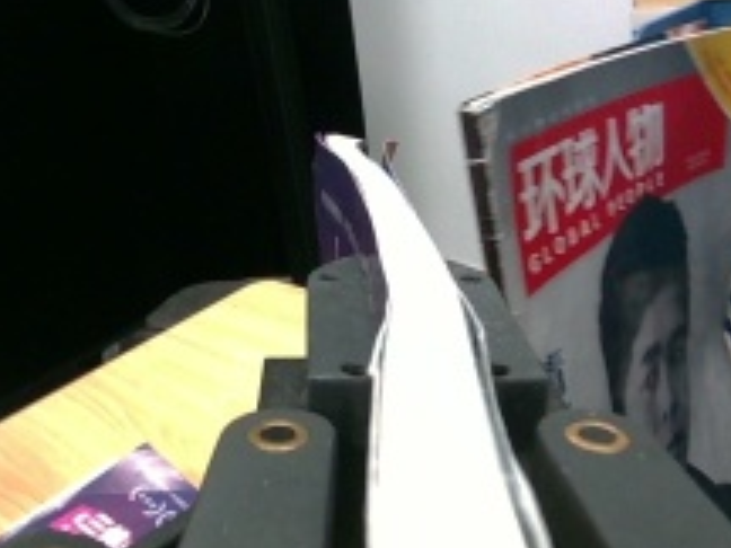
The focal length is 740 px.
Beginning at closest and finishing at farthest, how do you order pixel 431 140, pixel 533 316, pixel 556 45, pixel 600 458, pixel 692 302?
pixel 600 458 < pixel 533 316 < pixel 692 302 < pixel 556 45 < pixel 431 140

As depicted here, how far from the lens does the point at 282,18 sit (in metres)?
1.635

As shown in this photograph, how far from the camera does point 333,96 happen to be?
1.682 meters

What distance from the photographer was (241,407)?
0.584 m

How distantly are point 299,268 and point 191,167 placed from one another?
1.212 feet

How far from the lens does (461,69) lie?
1721 millimetres

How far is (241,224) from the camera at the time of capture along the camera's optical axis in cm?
189.4

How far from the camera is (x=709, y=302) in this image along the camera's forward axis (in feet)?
1.237

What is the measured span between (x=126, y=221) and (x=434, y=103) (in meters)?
0.792

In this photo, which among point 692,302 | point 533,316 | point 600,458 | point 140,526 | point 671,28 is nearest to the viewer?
point 600,458

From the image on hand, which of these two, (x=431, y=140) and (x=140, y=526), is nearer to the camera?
(x=140, y=526)

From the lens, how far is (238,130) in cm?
177.3

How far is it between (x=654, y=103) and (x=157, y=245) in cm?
160.7

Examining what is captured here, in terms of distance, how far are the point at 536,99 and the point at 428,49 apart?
5.240 ft

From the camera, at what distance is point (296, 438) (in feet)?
0.230

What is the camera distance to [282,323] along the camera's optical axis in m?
0.708

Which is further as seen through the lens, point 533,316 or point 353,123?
point 353,123

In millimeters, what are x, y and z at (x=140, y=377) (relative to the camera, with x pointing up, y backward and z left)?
(-93, -654, 203)

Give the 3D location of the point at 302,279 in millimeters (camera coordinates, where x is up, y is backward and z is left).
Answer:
(-13, -1879, 162)

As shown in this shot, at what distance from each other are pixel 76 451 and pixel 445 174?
143.5 cm

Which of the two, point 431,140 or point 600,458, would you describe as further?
point 431,140

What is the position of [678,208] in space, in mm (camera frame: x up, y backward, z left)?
(30, -337, -140)

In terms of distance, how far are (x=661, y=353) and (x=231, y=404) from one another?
0.361 meters
